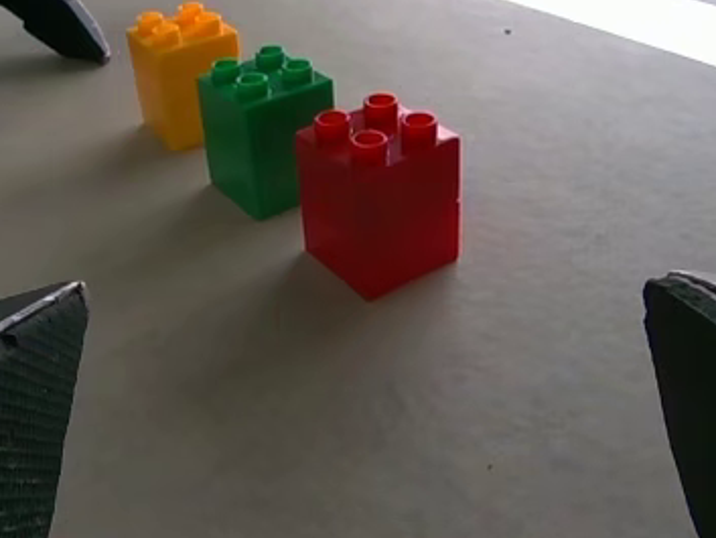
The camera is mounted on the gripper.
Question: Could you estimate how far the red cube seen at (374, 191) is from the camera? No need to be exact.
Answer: about 19 centimeters

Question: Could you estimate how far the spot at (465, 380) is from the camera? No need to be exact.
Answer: about 18 centimeters

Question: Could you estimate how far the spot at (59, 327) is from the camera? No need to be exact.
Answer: about 9 centimeters

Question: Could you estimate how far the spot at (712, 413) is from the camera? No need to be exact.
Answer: about 9 centimeters

